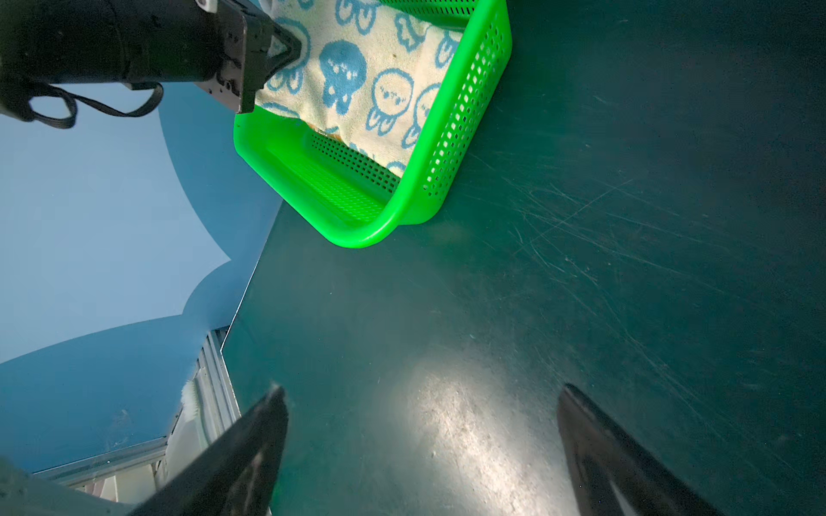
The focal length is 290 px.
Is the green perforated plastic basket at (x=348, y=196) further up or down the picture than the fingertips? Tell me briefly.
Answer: In the picture, the green perforated plastic basket at (x=348, y=196) appears further up.
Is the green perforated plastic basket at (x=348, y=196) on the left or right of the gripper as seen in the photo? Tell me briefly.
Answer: Looks like left.
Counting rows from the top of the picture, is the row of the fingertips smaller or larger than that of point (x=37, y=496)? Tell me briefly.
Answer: The row number is smaller for the fingertips.
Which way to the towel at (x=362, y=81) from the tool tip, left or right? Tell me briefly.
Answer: The towel at (x=362, y=81)? left.
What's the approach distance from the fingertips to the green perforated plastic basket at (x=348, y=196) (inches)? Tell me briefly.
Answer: 10.2 inches in the pointing direction.
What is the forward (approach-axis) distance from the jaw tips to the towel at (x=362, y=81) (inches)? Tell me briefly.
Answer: Around 10.5 inches forward.
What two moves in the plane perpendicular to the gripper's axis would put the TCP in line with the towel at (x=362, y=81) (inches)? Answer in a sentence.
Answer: It's 1.9 inches left and 3.6 inches up in the gripper's frame.
